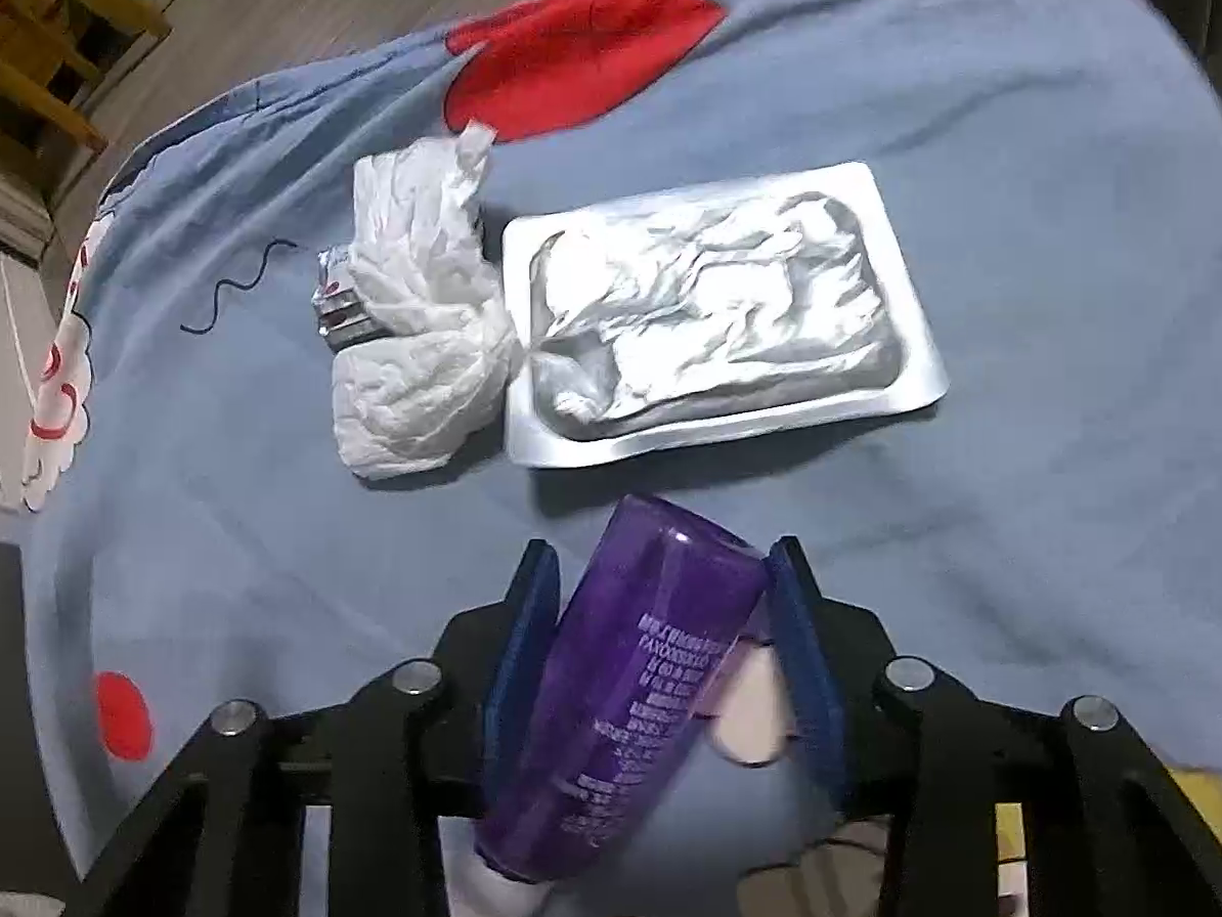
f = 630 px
Compared with the crumpled white tissue, is the crinkled foil tray near (724, 316) on the right or the left in the picture?
a. right
b. left
a.
To bring the crumpled white tissue to the smooth purple bottle, is the motion to the right or to the left in the image?
a. right
b. left
a.
which way does the smooth purple bottle move in the image to get to the crumpled white tissue, up or down?
a. down
b. up
b.
Robot gripper fingers open to 4 cm: is the crinkled foil tray near (724, 316) too wide to fit between them?
a. No
b. Yes
b.
To reach the crinkled foil tray near (724, 316) in this image, which way should the smooth purple bottle go vertically?
a. down
b. up
b.
